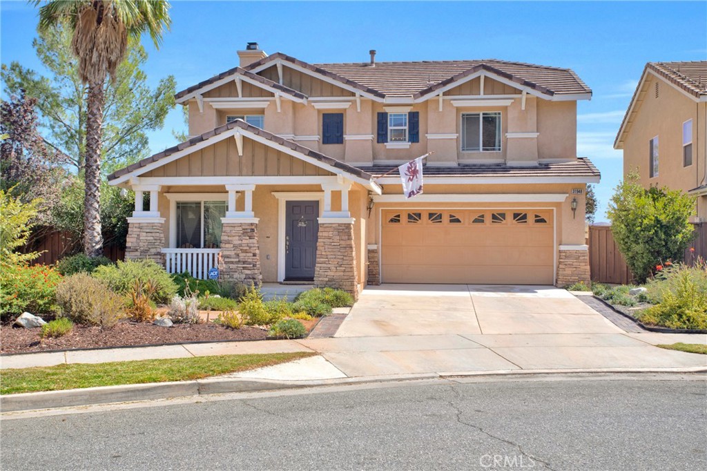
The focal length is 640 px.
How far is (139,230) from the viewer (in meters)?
16.3

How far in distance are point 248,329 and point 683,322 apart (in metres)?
8.18

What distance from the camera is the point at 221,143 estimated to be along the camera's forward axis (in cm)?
1578

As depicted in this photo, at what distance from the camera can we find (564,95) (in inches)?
741

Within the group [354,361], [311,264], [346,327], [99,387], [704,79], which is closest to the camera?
[99,387]

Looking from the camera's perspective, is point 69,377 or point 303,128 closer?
point 69,377

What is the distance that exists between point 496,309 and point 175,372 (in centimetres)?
821

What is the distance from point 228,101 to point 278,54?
2.09 m

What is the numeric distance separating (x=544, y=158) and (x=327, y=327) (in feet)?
33.3

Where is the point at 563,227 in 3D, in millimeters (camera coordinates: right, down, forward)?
(5935, -224, 18172)

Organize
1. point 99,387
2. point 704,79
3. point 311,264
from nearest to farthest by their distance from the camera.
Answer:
1. point 99,387
2. point 311,264
3. point 704,79

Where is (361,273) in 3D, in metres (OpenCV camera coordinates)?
(0.21, 1.01, 17.03)

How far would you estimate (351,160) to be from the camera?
1941 centimetres

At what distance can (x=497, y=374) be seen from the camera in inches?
353

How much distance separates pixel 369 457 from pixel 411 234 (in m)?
13.8

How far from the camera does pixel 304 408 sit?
7.16 meters

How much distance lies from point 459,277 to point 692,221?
24.3 feet

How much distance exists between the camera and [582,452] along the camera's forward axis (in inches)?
218

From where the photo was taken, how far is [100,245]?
17.4 metres

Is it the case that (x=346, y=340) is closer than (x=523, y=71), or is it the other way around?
(x=346, y=340)

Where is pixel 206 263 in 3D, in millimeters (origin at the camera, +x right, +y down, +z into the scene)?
(-3728, 707, 16281)

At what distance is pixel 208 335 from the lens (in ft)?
36.3

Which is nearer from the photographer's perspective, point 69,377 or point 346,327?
point 69,377
